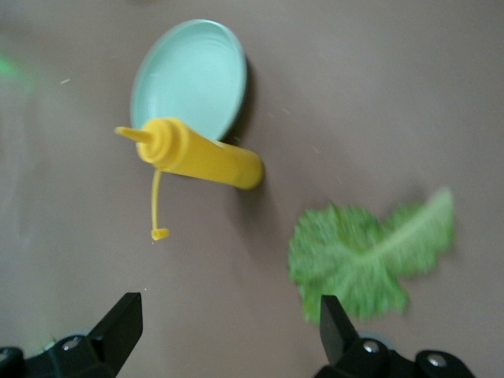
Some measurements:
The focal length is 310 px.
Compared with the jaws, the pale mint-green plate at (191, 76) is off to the left.
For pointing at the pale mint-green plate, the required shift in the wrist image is up.
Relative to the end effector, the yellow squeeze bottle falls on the left.
